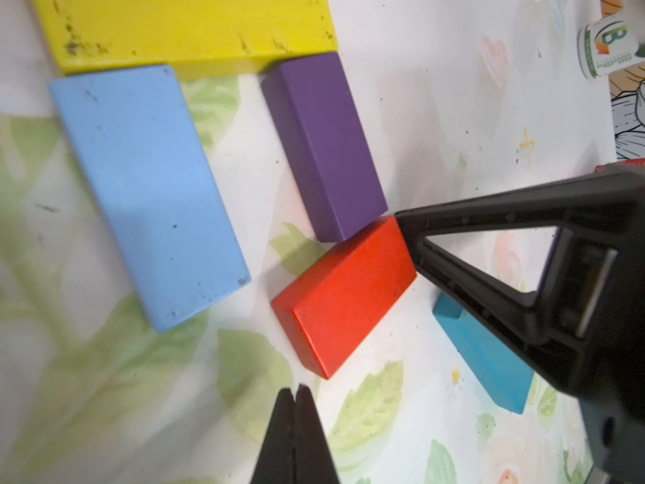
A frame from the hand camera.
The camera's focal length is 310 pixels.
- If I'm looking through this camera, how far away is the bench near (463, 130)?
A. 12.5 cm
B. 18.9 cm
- B. 18.9 cm
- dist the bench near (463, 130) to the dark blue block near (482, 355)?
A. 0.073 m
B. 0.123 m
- B. 0.123 m
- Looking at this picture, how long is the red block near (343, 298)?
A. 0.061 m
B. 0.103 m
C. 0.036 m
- A. 0.061 m
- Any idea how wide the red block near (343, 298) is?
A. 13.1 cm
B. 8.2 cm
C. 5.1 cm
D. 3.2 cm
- D. 3.2 cm
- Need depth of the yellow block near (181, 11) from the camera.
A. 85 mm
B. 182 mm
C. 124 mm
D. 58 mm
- A. 85 mm
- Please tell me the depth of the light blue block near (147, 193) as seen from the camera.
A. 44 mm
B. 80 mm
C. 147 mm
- B. 80 mm
